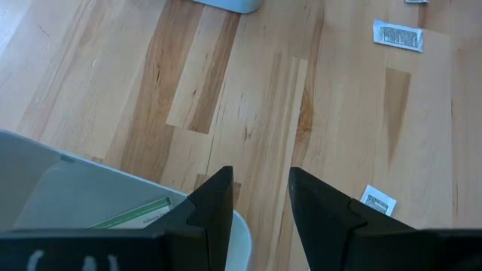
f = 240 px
Prompt: Using camera axes x right, y forward, z up, what displacement in mm would take the gripper's fingertips to the small white packet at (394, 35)?
Response: 179, 191, 148

Prompt: what's the x/y/z offset of the green-white strip from the fingertips in mm? camera axes: x right, y forward, z up
Response: -82, 111, -40

